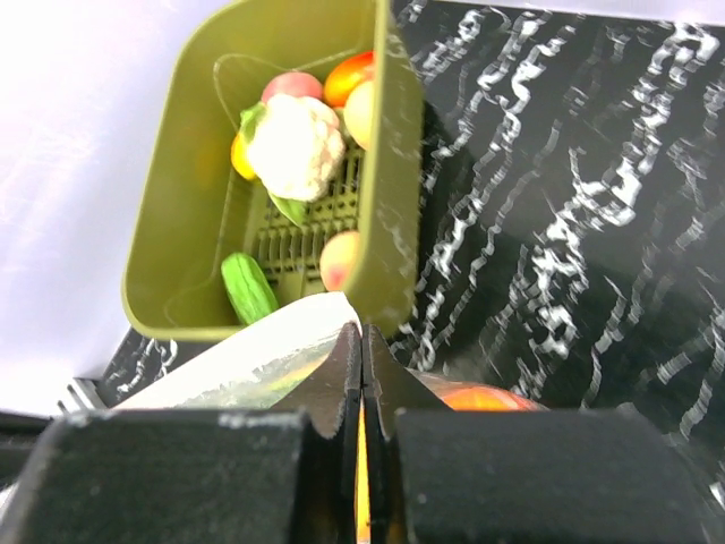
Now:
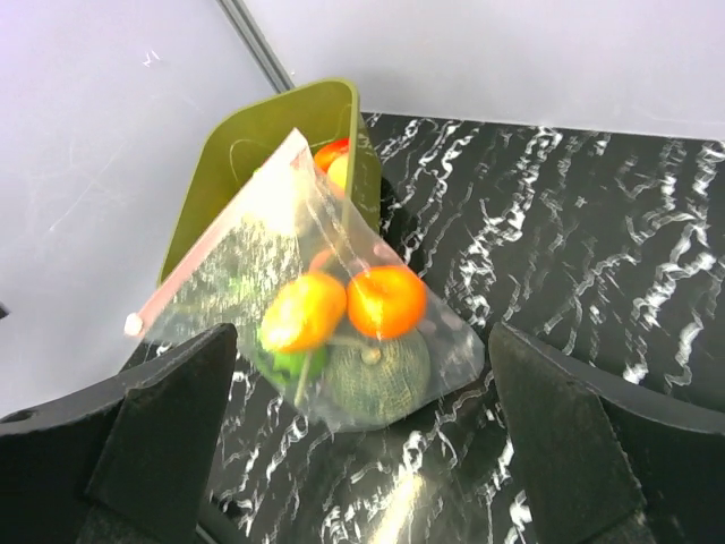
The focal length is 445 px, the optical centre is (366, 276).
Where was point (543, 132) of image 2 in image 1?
[683, 33]
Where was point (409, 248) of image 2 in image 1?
[461, 222]
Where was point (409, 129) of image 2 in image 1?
[465, 26]
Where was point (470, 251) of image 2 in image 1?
[550, 234]
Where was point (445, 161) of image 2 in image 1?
[518, 82]
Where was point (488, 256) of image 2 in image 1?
[578, 246]
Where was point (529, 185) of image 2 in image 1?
[652, 130]
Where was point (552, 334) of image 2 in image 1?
[671, 386]
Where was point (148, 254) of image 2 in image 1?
[133, 209]
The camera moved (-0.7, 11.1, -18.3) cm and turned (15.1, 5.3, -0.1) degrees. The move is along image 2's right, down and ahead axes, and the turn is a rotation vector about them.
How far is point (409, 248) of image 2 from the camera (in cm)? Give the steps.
Match in image 1: (461, 222)
Lens distortion: small
Without the rotation = (461, 222) rotated by (-15.1, -5.3, 0.1) degrees = (419, 340)
Parallax in y = 340 − 248 = 92 px
Pixels from centre = 340 − 276 = 64 px
Depth = (focal length × move down − pixels from centre × move ahead) ÷ parallax = (445 × 11.1 − 64 × (-18.3)) ÷ 92 = (4939.5 − (-1171.2)) ÷ 92 = 6110.7 ÷ 92 = 66.4 cm
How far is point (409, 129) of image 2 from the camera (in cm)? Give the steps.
Match in image 1: (465, 26)
Lens distortion: small
Without the rotation = (465, 26) rotated by (-15.1, -5.3, 0.1) degrees = (415, 166)
Parallax in y = 166 − 129 = 37 px
Pixels from centre = 166 − 276 = -110 px
Depth = (focal length × move down − pixels from centre × move ahead) ÷ parallax = (445 × 11.1 − (-110) × (-18.3)) ÷ 37 = (4939.5 − 2013) ÷ 37 = 2926.5 ÷ 37 = 79.1 cm
